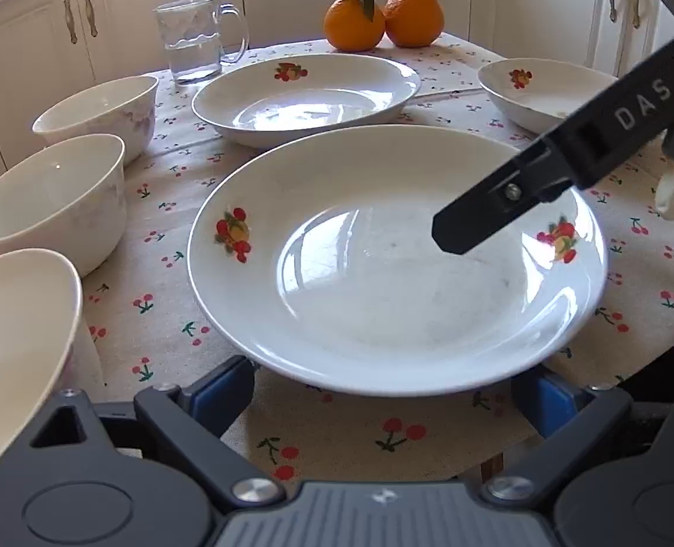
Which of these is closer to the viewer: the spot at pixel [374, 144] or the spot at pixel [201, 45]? the spot at pixel [374, 144]
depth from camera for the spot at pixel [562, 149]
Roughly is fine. around 4 inches
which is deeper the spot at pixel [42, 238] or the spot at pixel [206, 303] the spot at pixel [42, 238]
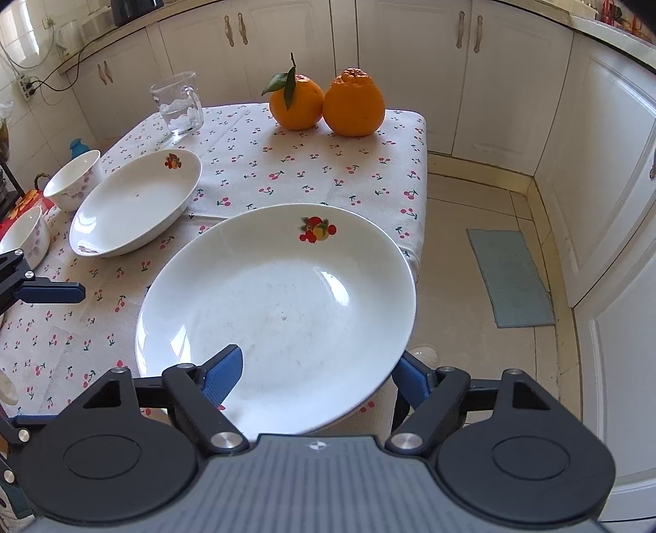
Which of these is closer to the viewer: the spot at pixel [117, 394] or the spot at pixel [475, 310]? the spot at pixel [117, 394]
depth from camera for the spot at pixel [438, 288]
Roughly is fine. around 34 inches
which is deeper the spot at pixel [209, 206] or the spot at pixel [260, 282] the spot at pixel [209, 206]
